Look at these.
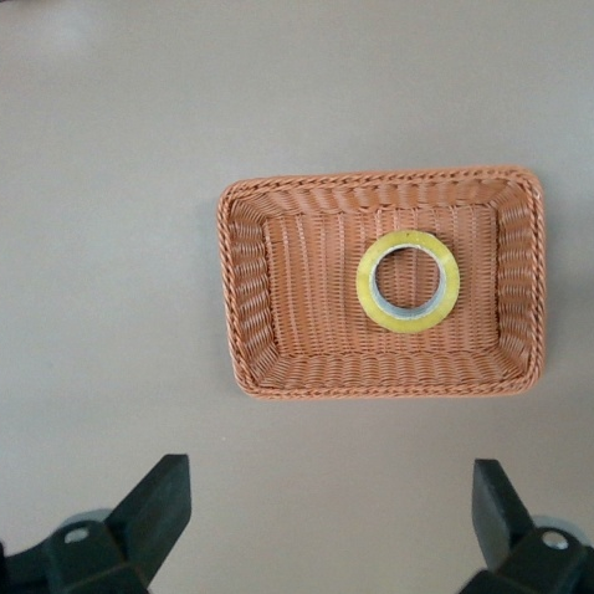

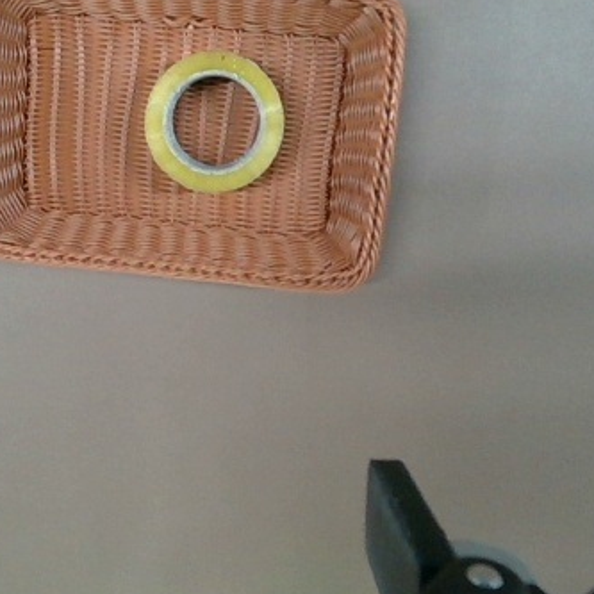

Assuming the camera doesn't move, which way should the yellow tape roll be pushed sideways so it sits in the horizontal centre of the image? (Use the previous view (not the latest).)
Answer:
left
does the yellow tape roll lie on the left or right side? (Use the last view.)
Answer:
left
